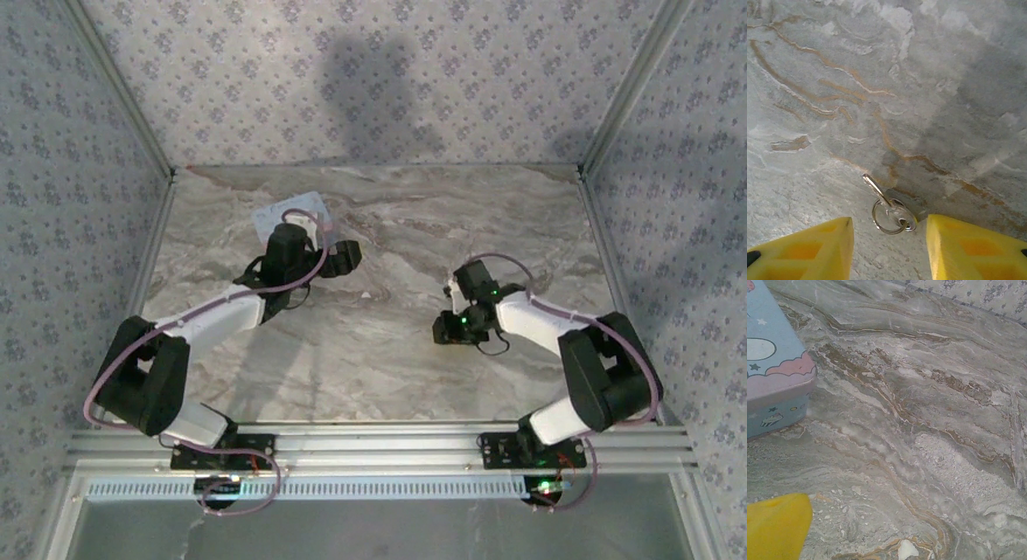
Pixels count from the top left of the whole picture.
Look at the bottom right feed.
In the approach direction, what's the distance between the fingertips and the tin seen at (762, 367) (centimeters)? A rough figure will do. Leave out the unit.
9
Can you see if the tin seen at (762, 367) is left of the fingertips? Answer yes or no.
yes
